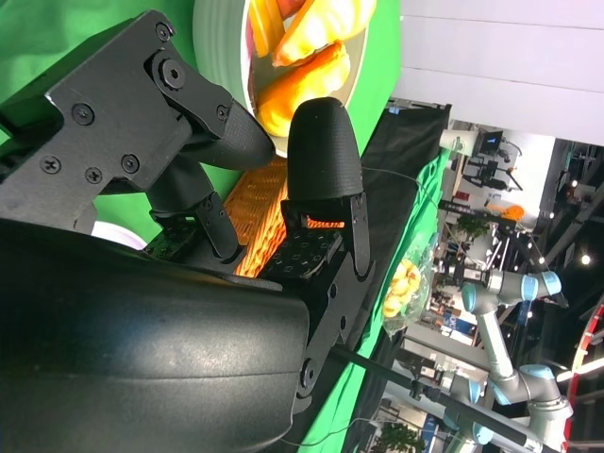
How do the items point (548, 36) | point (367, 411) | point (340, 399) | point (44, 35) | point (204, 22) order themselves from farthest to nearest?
point (548, 36), point (367, 411), point (340, 399), point (204, 22), point (44, 35)

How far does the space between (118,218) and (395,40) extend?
0.714 metres

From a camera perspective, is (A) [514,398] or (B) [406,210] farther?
(A) [514,398]

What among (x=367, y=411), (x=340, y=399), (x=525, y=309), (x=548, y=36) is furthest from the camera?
(x=525, y=309)

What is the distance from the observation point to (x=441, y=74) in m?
2.159

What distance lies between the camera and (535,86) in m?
2.012

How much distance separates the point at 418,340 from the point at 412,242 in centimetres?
421.2

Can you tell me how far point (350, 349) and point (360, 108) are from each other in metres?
0.577

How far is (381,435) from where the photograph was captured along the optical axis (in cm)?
192.5

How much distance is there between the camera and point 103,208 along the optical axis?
279 mm

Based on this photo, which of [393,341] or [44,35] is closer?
[44,35]

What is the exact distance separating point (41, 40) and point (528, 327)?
18.738ft

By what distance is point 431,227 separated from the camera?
1253mm

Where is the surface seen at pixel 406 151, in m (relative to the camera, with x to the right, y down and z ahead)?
(0.294, -0.223, 1.097)

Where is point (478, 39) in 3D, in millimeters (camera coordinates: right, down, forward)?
(872, -959, 1859)

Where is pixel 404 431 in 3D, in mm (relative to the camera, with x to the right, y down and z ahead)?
(505, 1082, 1901)

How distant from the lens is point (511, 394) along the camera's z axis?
1.420 m

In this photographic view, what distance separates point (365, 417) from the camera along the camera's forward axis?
1173 millimetres

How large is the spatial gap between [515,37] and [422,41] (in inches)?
17.76

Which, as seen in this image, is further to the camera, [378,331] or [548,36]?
[548,36]

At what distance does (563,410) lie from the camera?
1.400 meters

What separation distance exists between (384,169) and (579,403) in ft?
14.789

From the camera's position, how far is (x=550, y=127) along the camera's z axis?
2203 millimetres
